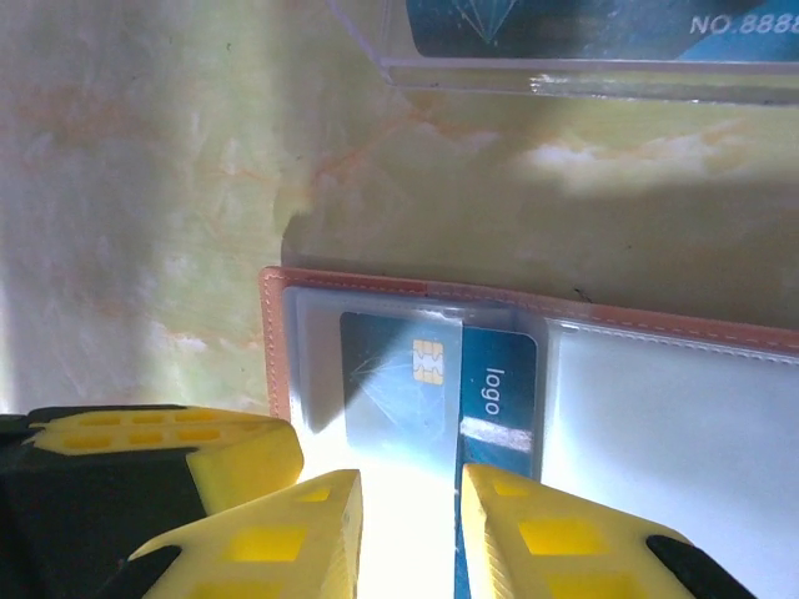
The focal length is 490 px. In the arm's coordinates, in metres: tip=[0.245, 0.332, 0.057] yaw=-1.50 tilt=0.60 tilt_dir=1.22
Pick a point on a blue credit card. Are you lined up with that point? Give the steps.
Blue credit card: at (397, 374)
Where the gripper would land, going straight down: (474, 431)
Gap right in the picture ≈ -0.021 m
Gap up in the picture ≈ 0.011 m
Picture right, in the arm's axes = (cos(yaw), sin(yaw)) = (cos(-1.50), sin(-1.50)) = (0.071, -0.997)
Picture up, in the arm's axes = (-sin(yaw), cos(yaw)) = (0.997, 0.071)
Move = gap right × picture right + gap up × picture up = -0.021 × (0.071, -0.997) + 0.011 × (0.997, 0.071) = (0.009, 0.022) m
New position = tip + move = (0.245, 0.332) + (0.009, 0.022) = (0.254, 0.354) m
Distance to move = √(0.009² + 0.022²) = 0.024 m
Lined up (within 0.02 m)? 0.024 ≥ 0.02, so no
